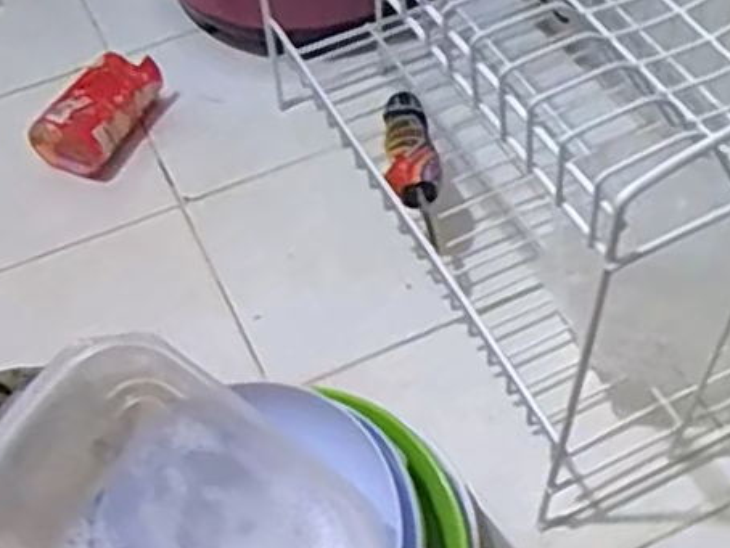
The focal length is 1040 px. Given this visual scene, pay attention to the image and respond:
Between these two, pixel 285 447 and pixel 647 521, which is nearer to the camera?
pixel 285 447

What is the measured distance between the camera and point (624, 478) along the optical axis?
64.5 cm

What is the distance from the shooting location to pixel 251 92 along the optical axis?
877mm

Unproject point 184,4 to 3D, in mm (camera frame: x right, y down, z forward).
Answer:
(-164, -245, 956)

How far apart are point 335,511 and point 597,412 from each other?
8.81 inches

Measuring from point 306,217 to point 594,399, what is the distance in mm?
260

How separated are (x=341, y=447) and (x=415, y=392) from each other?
7.51 inches

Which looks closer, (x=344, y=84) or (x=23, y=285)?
(x=23, y=285)

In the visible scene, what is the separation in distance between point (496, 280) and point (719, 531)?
0.725 feet

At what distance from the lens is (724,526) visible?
623 millimetres

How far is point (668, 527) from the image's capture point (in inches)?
24.66

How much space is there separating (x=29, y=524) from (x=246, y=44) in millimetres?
511

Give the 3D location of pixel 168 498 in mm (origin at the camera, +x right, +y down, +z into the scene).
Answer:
(-99, 113, 520)

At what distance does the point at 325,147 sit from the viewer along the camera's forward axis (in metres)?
0.817

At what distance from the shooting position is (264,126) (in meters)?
0.868

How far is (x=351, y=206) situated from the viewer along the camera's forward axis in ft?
2.527

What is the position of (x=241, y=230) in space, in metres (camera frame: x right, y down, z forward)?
(-0.094, -0.033, 0.799)

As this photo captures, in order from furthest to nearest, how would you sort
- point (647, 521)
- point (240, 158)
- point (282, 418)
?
1. point (240, 158)
2. point (647, 521)
3. point (282, 418)

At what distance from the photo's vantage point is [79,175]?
2.709ft

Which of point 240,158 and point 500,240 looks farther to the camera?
point 240,158

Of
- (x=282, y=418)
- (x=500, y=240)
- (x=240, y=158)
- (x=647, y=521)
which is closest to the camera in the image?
(x=282, y=418)

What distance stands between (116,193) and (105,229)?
31 mm

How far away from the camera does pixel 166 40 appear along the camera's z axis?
94.2cm
